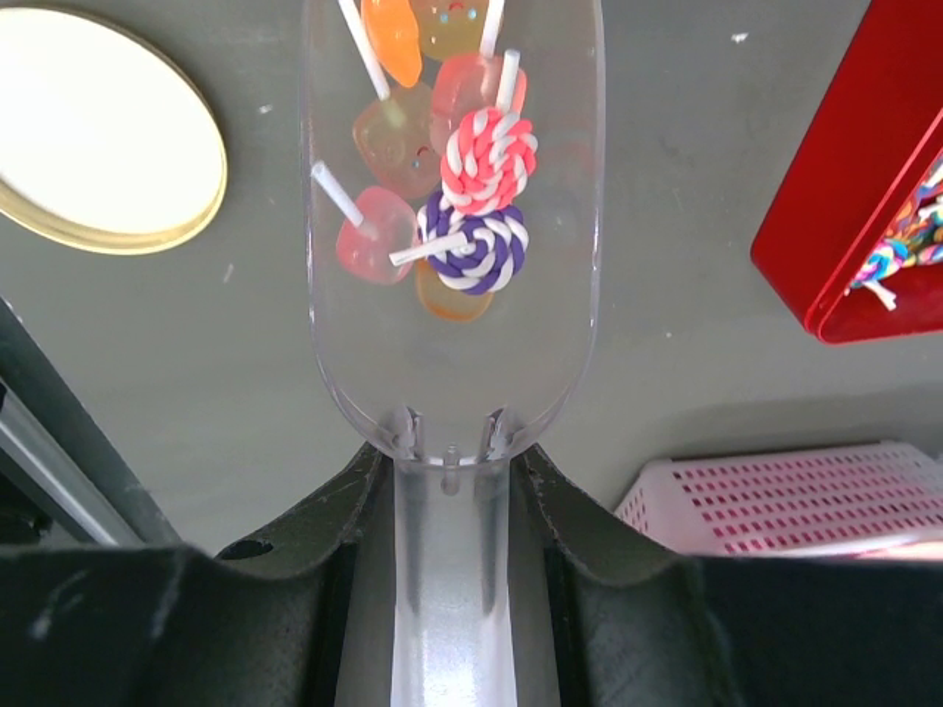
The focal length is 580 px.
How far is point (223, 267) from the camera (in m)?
0.250
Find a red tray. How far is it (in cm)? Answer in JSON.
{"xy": [873, 146], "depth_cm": 22.2}
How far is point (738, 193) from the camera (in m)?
0.275
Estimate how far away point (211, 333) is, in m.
0.277
